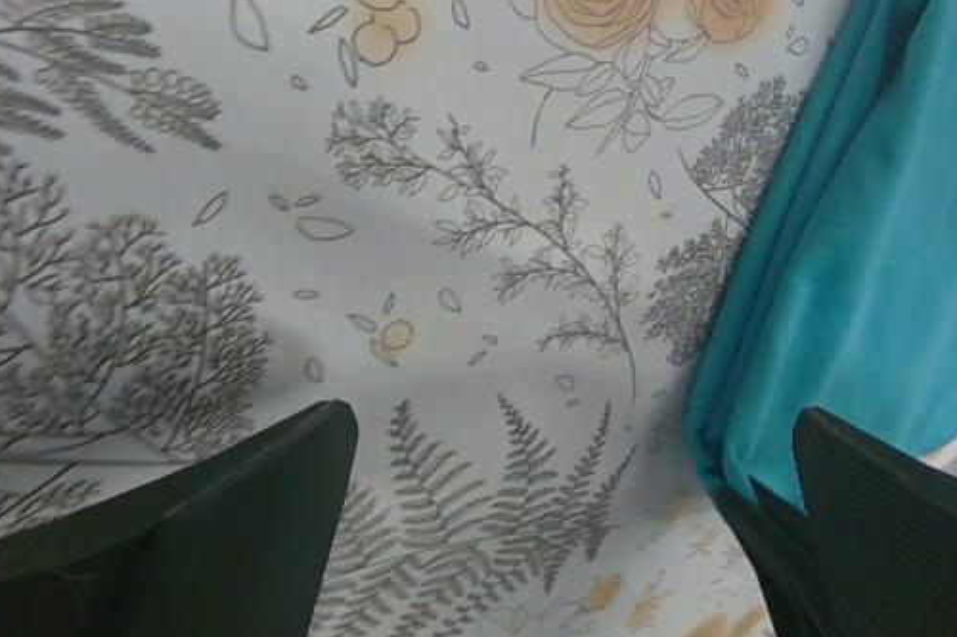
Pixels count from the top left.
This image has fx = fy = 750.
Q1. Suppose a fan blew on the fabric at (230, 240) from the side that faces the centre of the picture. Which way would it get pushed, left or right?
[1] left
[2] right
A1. [1]

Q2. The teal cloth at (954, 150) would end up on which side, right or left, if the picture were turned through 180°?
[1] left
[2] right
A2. [1]

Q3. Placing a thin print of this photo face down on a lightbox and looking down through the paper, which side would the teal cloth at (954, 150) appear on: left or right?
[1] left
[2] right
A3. [1]

